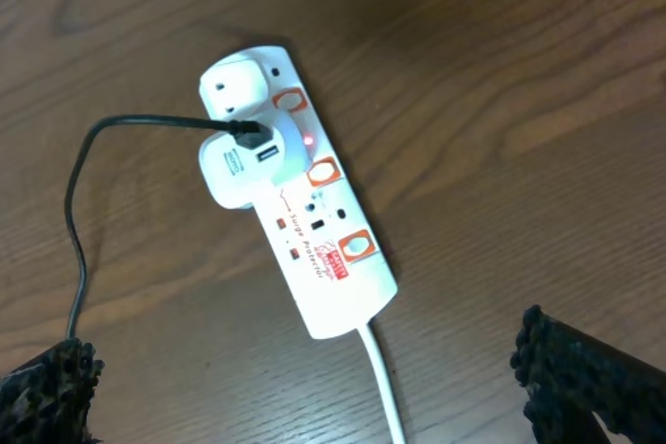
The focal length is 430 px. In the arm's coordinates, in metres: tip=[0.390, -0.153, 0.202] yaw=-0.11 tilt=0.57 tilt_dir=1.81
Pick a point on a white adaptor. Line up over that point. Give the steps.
White adaptor: at (284, 179)
Going straight down, the gripper lands at: (350, 288)
Gap right in the image: about -0.038 m
Gap up in the image: about 0.067 m
Image right, in the arm's axes = (cos(yaw), sin(yaw)) = (cos(-0.11), sin(-0.11)) = (0.994, -0.110)
Image up, in the arm's axes = (-sin(yaw), cos(yaw)) = (0.110, 0.994)
Move = gap right * image right + gap up * image up = -0.038 * (0.994, -0.110) + 0.067 * (0.110, 0.994) = (-0.030, 0.071) m
New position = tip + move = (0.390, -0.153) + (-0.030, 0.071) = (0.360, -0.082) m
Distance to move = sqrt((-0.030)^2 + 0.071^2) = 0.077 m
Lined up to begin with (within 0.02 m)? 0.077 >= 0.02, so no
